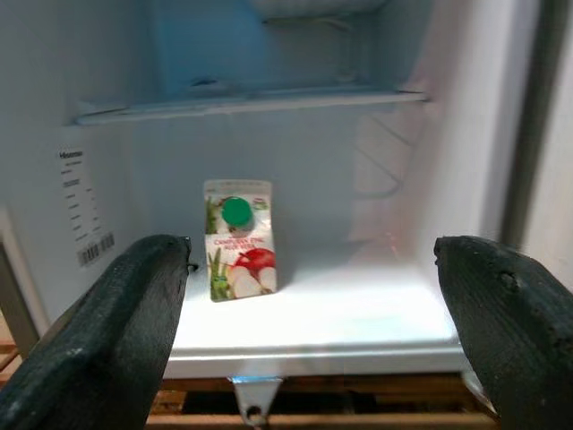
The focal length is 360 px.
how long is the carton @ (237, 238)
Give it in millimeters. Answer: 120 mm
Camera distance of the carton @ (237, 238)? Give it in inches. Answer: 14.1 in
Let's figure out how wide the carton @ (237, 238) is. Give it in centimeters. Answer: 6.9 cm
